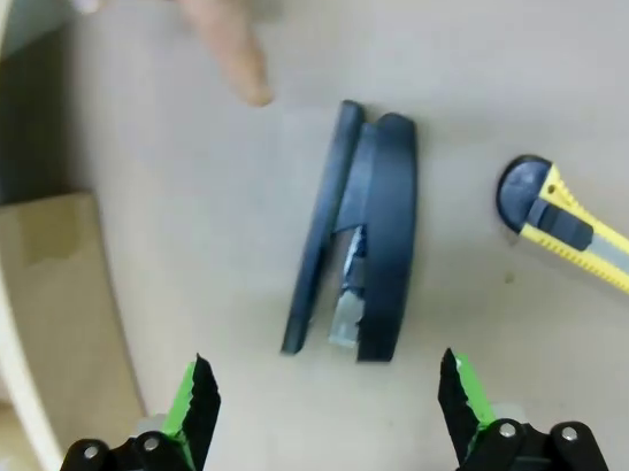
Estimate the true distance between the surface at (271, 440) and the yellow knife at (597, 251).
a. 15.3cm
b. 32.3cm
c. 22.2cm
c.
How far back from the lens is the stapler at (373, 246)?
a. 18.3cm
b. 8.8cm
a.
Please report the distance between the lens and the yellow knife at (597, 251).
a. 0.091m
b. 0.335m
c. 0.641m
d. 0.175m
d.
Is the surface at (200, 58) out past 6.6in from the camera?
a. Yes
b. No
a.
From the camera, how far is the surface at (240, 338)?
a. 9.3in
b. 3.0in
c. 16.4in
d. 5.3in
a.
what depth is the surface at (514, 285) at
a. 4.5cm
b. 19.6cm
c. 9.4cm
b.
